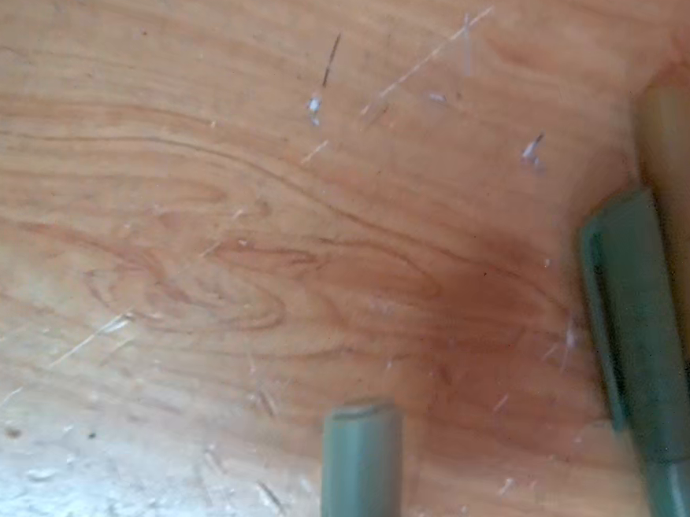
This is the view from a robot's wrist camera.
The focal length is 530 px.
Q1. What distance is point (x=139, y=223) from the camera at, in inches?
A1. 5.0 inches

Q2. Estimate how far from the lens point (x=562, y=500) is. In inches, please.
A2. 5.0 inches

Q3. Give the depth of point (x=630, y=12) relative to the camera. In inches, please.
A3. 4.8 inches

